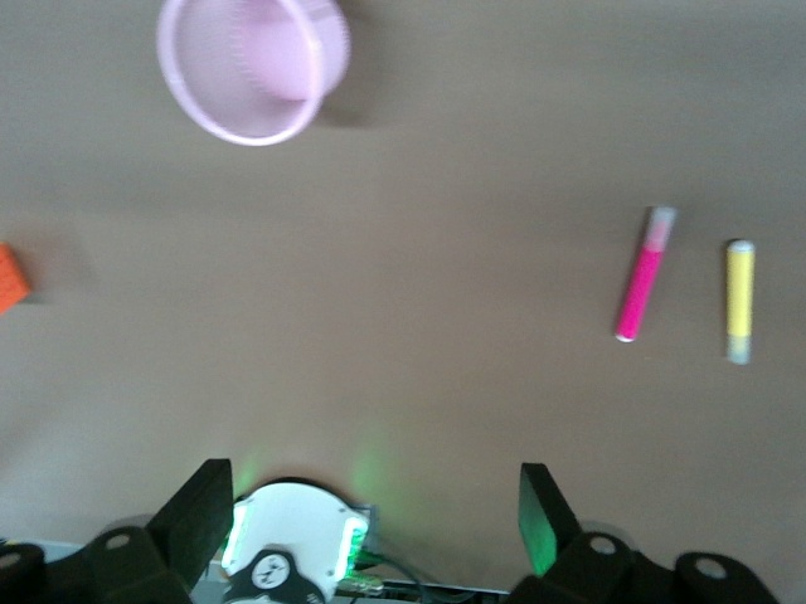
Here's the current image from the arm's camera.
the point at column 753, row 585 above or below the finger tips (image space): below
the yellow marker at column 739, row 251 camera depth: 395mm
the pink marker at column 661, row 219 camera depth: 389mm
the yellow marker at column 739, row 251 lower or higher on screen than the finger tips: higher
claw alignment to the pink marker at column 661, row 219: 215mm right / 113mm up
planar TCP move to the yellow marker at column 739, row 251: 282mm right / 88mm up
